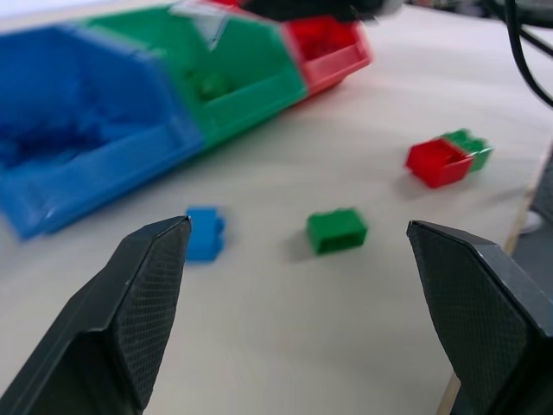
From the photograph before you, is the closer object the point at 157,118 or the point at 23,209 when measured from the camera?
the point at 23,209

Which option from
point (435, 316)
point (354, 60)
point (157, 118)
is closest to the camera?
point (435, 316)

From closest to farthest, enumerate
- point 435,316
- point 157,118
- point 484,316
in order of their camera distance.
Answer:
point 484,316
point 435,316
point 157,118

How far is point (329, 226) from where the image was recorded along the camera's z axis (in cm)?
20.0

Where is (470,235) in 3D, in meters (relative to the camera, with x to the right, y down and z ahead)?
(0.047, 0.006, 0.081)

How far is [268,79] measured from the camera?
28.7cm

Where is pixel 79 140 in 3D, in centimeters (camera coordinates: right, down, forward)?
(-15.8, -5.5, 27.2)

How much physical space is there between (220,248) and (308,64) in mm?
205

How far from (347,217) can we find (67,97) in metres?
0.250

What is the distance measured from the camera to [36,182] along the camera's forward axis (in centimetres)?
18.1

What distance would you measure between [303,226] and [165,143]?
4.18 inches

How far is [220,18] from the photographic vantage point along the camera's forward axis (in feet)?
1.087

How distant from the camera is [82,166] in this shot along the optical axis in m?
0.194

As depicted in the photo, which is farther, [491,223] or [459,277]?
[491,223]

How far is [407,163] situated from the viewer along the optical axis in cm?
26.7

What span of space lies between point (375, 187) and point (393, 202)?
0.77 inches

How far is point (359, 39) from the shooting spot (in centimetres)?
37.4

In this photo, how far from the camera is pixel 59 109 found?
0.911ft

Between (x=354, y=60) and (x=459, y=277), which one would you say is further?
(x=354, y=60)

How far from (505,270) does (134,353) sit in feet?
0.240

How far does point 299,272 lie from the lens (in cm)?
18.6

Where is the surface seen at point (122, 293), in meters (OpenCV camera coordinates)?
(-0.028, 0.015, 0.061)

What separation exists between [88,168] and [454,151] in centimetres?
25.0
